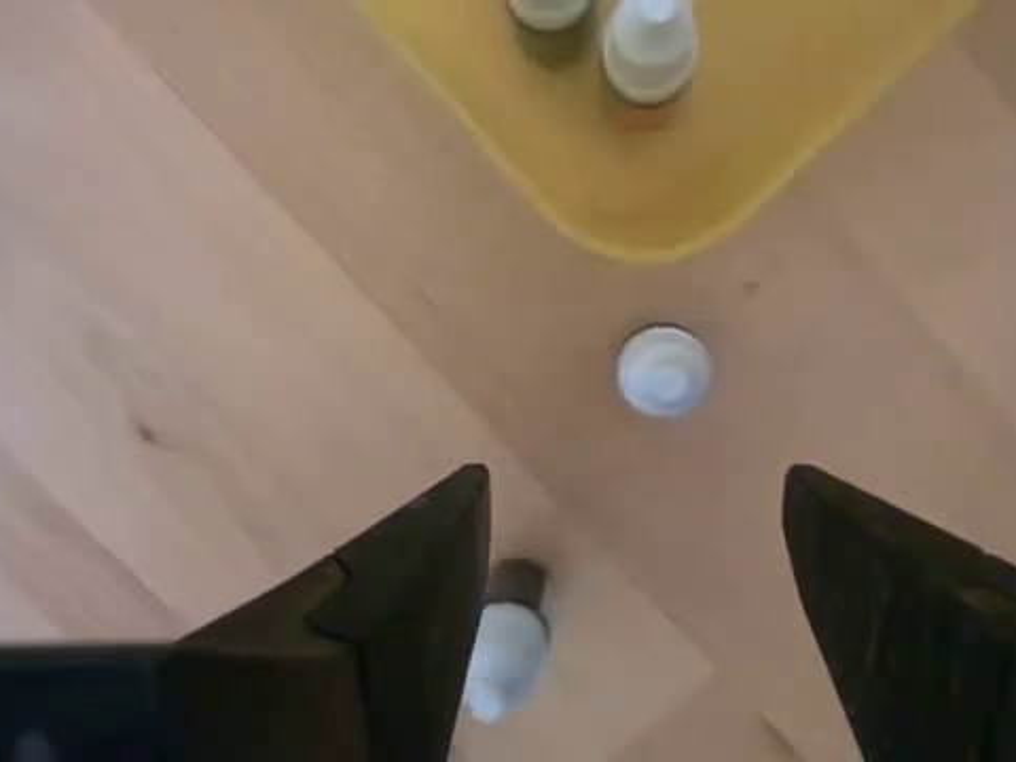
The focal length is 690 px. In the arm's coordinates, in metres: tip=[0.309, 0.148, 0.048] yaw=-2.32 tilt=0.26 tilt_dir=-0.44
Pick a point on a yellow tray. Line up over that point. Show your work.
Yellow tray: at (763, 128)
Spot straight below the gripper: (649, 431)
Error right in the picture ~ 0.025 m
Error up in the picture ~ 0.072 m
Picture right, in the arm's axes = (cos(yaw), sin(yaw)) = (cos(-2.32), sin(-2.32)) = (-0.681, -0.732)
Picture up, in the arm's axes = (-sin(yaw), cos(yaw)) = (0.732, -0.681)
Move = error right * picture right + error up * picture up = 0.025 * (-0.681, -0.732) + 0.072 * (0.732, -0.681) = (0.036, -0.067) m
Target = tip + move = (0.309, 0.148) + (0.036, -0.067) = (0.345, 0.081) m
Length of the move = sqrt(0.036**2 + (-0.067)**2) = 0.076 m
Already lined up (within 0.02 m)? 0.076 >= 0.02, so no
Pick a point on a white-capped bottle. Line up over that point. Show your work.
White-capped bottle: at (659, 371)
Spot straight below the gripper: (649, 431)
Error right in the picture ~ 0.000 m
Error up in the picture ~ 0.019 m
Picture right, in the arm's axes = (cos(yaw), sin(yaw)) = (cos(-2.32), sin(-2.32)) = (-0.681, -0.732)
Picture up, in the arm's axes = (-sin(yaw), cos(yaw)) = (0.732, -0.681)
Move = error right * picture right + error up * picture up = 0.000 * (-0.681, -0.732) + 0.019 * (0.732, -0.681) = (0.014, -0.013) m
Target = tip + move = (0.309, 0.148) + (0.014, -0.013) = (0.323, 0.135) m
Length of the move = sqrt(0.014**2 + (-0.013)**2) = 0.019 m
Already lined up (within 0.02 m)? 0.019 < 0.02, so yes
